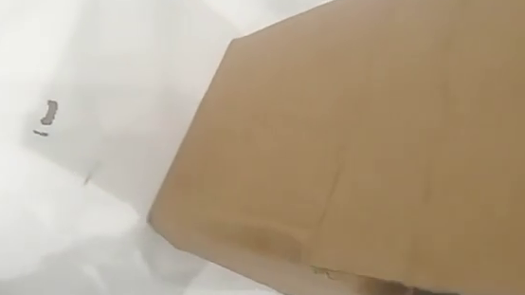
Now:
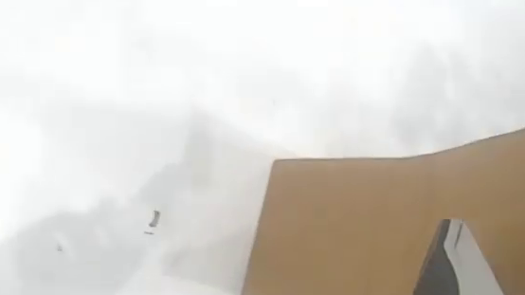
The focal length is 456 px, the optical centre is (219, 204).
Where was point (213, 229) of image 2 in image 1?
[143, 134]
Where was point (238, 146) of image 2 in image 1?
[176, 18]
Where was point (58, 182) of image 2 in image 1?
out of view
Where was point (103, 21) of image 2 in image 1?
out of view
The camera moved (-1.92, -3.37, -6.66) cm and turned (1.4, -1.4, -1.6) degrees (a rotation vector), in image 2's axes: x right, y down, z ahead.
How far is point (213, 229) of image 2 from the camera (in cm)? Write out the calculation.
In image 1: (143, 134)
Lens distortion: small
Without the rotation = (143, 134) rotated by (-1.4, 1.4, 1.6) degrees = (156, 144)
Disparity in y = 144 − 229 = -85 px
Pixels from centre = 144 − 204 = -60 px
Depth = (focal length × move down − pixels from centre × move ahead) / disparity = (456 × (-3.37) − (-60) × (-6.66)) / (-85) = (-1536.72 − 399.6) / (-85) = -1936.32 / (-85) = 22.8 cm
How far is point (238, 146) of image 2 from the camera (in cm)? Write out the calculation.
In image 1: (176, 18)
Lens distortion: small
Without the rotation = (176, 18) rotated by (-1.4, 1.4, 1.6) degrees = (193, 30)
Disparity in y = 30 − 146 = -116 px
Pixels from centre = 30 − 204 = -174 px
Depth = (focal length × move down − pixels from centre × move ahead) / disparity = (456 × (-3.37) − (-174) × (-6.66)) / (-116) = (-1536.72 − 1158.84) / (-116) = -2695.56 / (-116) = 23.2 cm
